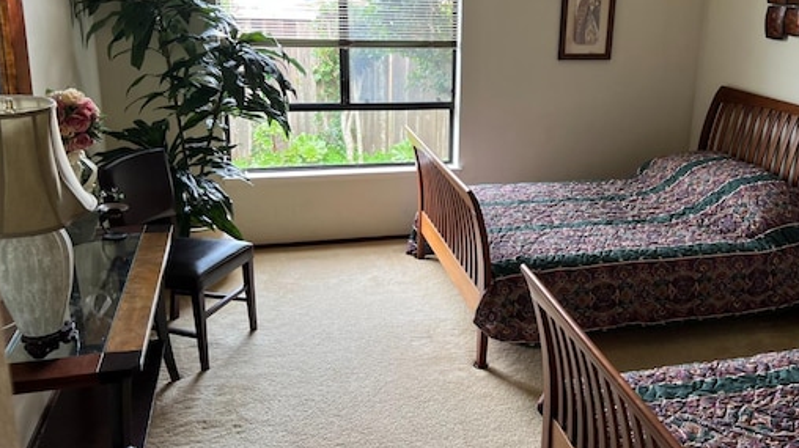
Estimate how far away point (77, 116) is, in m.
2.410
